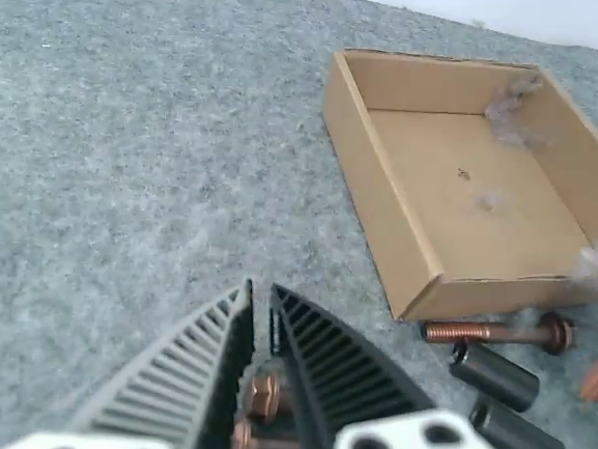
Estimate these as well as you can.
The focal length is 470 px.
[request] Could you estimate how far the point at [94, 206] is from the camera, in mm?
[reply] The depth of the point at [94, 206] is 219 mm.
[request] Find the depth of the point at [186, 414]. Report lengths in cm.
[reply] The point at [186, 414] is at a depth of 7.9 cm.
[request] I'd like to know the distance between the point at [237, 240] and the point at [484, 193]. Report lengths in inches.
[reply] Taking depth into account, the point at [237, 240] and the point at [484, 193] are 5.9 in apart.
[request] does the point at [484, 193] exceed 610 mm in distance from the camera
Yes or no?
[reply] no
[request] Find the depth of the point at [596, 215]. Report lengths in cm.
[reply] The point at [596, 215] is at a depth of 27.8 cm.
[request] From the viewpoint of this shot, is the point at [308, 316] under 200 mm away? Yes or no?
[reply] yes
